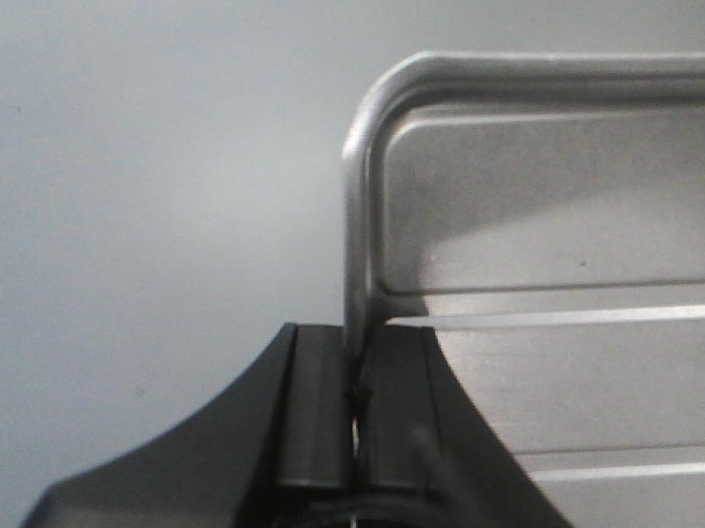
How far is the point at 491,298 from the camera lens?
0.135 metres

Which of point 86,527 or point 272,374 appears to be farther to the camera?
point 272,374

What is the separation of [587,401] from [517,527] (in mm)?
109

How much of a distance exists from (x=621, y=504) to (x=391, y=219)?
120 mm

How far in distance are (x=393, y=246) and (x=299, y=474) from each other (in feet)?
0.190

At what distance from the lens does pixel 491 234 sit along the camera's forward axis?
0.131 m

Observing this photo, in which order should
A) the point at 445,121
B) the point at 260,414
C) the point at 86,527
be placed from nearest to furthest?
the point at 86,527 < the point at 260,414 < the point at 445,121

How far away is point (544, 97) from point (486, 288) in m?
0.043

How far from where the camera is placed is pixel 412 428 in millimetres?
86

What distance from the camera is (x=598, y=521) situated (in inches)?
6.99

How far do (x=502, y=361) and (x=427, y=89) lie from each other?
3.28 inches

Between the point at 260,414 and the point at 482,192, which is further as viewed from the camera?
the point at 482,192

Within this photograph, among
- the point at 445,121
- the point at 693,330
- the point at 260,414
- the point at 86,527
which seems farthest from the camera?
the point at 693,330

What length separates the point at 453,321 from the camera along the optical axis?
5.93 inches

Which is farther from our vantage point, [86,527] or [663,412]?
[663,412]

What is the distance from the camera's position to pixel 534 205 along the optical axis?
0.131 m

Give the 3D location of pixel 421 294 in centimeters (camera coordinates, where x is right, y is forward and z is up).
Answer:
(1.5, 12.9, -0.7)

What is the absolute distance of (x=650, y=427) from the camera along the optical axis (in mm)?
167

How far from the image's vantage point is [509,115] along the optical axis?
12.2cm

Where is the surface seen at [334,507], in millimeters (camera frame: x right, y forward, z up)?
(-2, 79, -33)

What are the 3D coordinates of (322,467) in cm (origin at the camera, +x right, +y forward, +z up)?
(-0.4, 8.1, -2.8)

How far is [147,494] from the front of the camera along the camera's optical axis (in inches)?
2.43

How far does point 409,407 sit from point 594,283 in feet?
0.235
